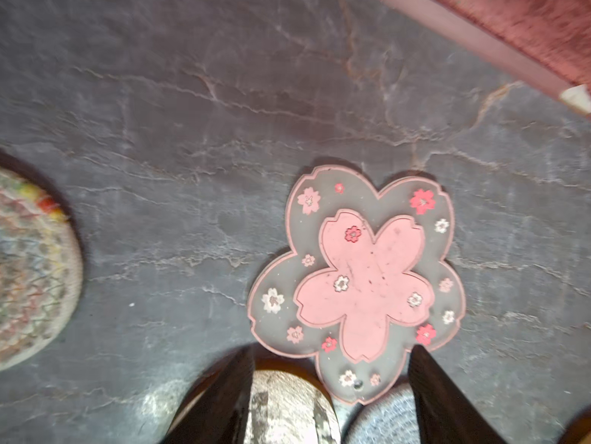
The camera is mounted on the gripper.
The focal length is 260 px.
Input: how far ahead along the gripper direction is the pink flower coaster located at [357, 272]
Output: Approx. 7.6 centimeters
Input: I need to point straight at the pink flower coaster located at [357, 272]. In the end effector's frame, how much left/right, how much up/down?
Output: Right by 1.8 centimeters, down by 2.3 centimeters
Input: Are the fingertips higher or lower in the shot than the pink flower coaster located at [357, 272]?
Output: Lower
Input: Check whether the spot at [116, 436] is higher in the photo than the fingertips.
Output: No
